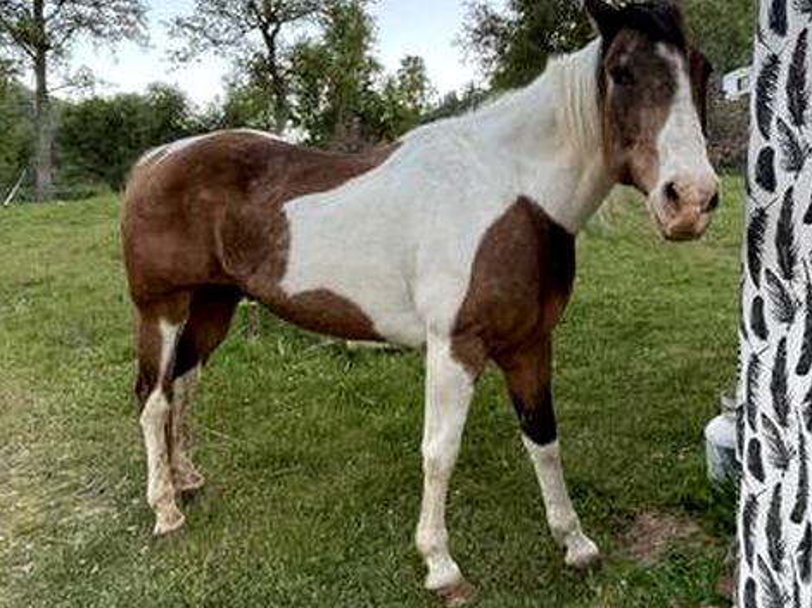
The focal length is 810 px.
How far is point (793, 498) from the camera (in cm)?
175.6
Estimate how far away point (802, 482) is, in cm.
174.7
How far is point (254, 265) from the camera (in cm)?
266.6
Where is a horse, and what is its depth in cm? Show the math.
Location: (422, 249)
Edges: (137, 373), (702, 125)
Span in pixels = √((702 − 137)² + (373 − 125)²) = 617 px
Real span ≈ 187.6 cm
Depth = focal length × real span / span in pixels = 810 × 187.6 / 617 = 246.3 cm
